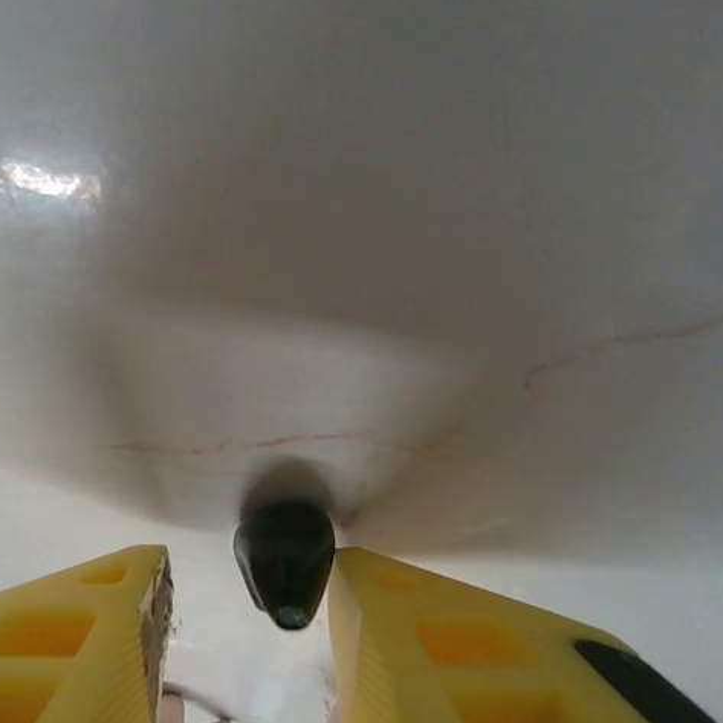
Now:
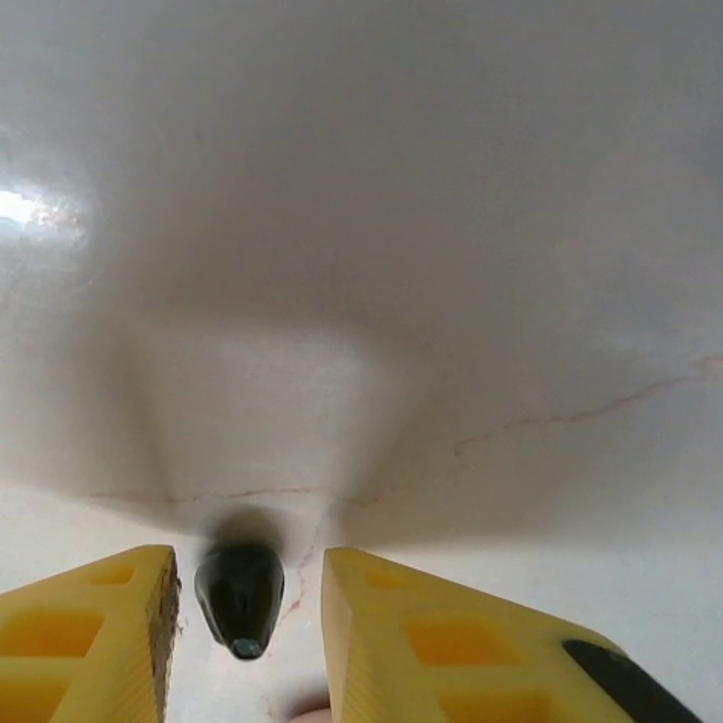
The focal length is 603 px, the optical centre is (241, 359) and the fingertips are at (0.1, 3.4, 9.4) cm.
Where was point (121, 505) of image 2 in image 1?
[143, 456]
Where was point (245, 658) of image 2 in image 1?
[290, 628]
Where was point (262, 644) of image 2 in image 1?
[308, 613]
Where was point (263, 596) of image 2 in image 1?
[310, 560]
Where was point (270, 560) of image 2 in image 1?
[312, 518]
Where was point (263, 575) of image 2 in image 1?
[310, 536]
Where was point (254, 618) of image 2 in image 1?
[300, 584]
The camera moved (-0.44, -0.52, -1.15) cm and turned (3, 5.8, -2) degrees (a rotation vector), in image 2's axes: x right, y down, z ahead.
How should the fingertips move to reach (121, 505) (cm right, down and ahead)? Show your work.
Same point in image 1: (143, 456)
Lens distortion: small
Corrected for the turn = (143, 456) rotated by (-3, -5.8, 2) degrees = (74, 487)
Parallax in x = 74 − 121 = -47 px
Pixels from centre = 74 − 241 = -167 px
Depth = (focal length × move right − pixels from centre × move ahead) ÷ parallax = (603 × (-0.44) − (-167) × (-1.15)) ÷ (-47) = (-265.32 − 192.05) ÷ (-47) = -457.37 ÷ (-47) = 9.7 cm
Right of the camera = (x − centre x) × depth ÷ focal length = (121 − 241) × 9.7 ÷ 603 = -1.9 cm
Down from the camera = (y − centre y) × depth ÷ focal length = (505 − 359) × 9.7 ÷ 603 = 2.3 cm
Offset = (right, down, depth) − fingertips = (-1.9, 2.3, 9.7) − (0.1, 3.4, 9.4) = (-2.0, -1.1, 0.3) cm
Between the fingers? maybe
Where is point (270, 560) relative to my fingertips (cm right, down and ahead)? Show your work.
Same point in image 1: (312, 518)
Lens distortion: small
Corrected for the turn = (312, 518) rotated by (-3, -5.8, 2) degrees = (245, 553)
Parallax in x = 245 − 270 = -25 px
Pixels from centre = 245 − 241 = 4 px
Depth = (focal length × move right − pixels from centre × move ahead) ÷ parallax = (603 × (-0.44) − 4 × (-1.15)) ÷ (-25) = (-265.32 − (-4.6)) ÷ (-25) = -260.72 ÷ (-25) = 10.4 cm
Right of the camera = (x − centre x) × depth ÷ focal length = (270 − 241) × 10.4 ÷ 603 = 0.5 cm
Down from the camera = (y − centre y) × depth ÷ focal length = (560 − 359) × 10.4 ÷ 603 = 3.5 cm
Offset = (right, down, depth) − fingertips = (0.5, 3.5, 10.4) − (0.1, 3.4, 9.4) = (0.4, 0.1, 1.0) cm
Between the fingers? maybe
